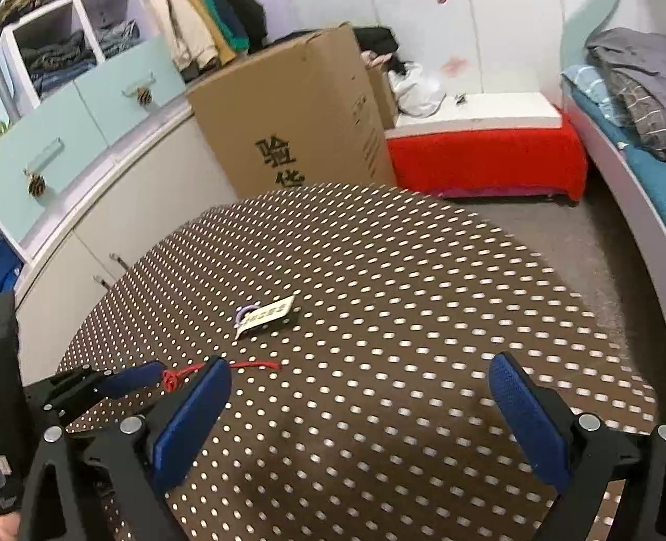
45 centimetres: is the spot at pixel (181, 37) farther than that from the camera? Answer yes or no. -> Yes
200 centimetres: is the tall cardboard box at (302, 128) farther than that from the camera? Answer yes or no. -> No
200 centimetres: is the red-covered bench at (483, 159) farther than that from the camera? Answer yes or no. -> No
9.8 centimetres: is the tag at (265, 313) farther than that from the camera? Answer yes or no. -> Yes
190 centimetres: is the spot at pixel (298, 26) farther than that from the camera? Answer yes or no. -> No
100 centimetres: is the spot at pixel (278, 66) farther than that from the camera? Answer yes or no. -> No
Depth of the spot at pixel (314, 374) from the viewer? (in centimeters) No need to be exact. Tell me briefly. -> About 19 centimetres from the camera.
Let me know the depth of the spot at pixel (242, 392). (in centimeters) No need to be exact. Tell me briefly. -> It's about 19 centimetres away.
